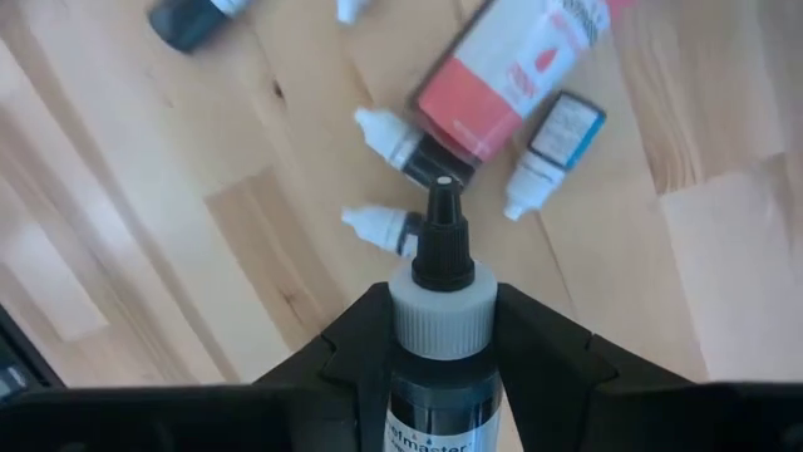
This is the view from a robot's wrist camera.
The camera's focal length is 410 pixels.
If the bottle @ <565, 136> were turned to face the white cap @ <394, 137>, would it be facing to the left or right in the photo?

left

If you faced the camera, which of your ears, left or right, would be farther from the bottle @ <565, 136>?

right

